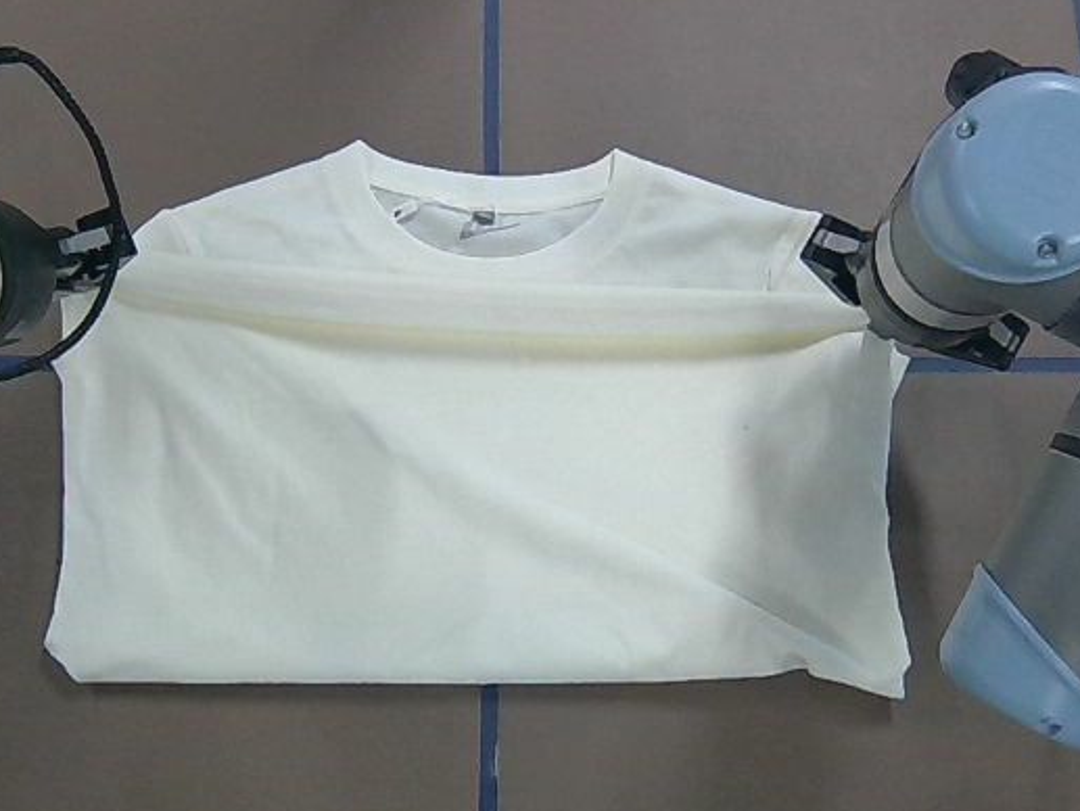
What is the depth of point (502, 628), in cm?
82.1
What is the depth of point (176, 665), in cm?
81.8
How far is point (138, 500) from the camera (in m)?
0.841
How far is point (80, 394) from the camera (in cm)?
87.2
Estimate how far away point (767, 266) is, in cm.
92.2
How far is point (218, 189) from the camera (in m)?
0.938
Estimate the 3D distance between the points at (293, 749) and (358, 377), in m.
0.225
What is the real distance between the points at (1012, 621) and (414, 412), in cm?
40.9
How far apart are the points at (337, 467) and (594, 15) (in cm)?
37.3
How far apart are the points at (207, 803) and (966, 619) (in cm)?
42.3
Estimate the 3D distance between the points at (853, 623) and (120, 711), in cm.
41.4
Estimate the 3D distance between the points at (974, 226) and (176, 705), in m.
0.505
